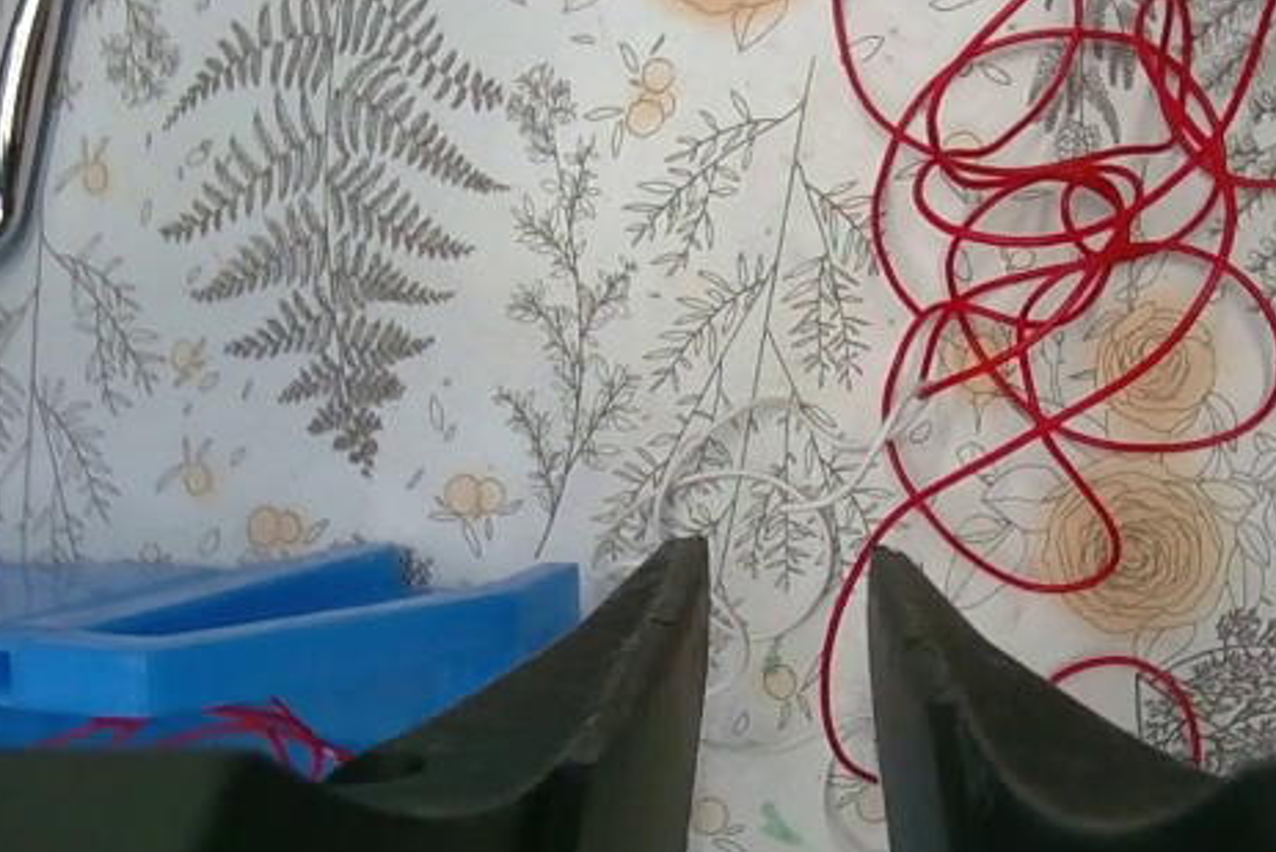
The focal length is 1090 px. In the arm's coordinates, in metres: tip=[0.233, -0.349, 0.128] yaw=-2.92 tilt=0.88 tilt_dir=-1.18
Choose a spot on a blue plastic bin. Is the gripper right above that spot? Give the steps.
Blue plastic bin: at (92, 652)
Spot straight below the gripper: (882, 512)
Offset right in the picture ~ -0.111 m
Offset up in the picture ~ -0.016 m
Picture right, in the arm's axes = (cos(yaw), sin(yaw)) = (cos(-2.92), sin(-2.92)) = (-0.976, -0.220)
Picture up, in the arm's axes = (-sin(yaw), cos(yaw)) = (0.220, -0.976)
Move = offset right * picture right + offset up * picture up = -0.111 * (-0.976, -0.220) + (-0.016) * (0.220, -0.976) = (0.105, 0.040) m
New position = tip + move = (0.233, -0.349) + (0.105, 0.040) = (0.338, -0.309) m
Distance to move = sqrt(0.105**2 + 0.040**2) = 0.112 m
Lined up (within 0.02 m)? 0.112 >= 0.02, so no
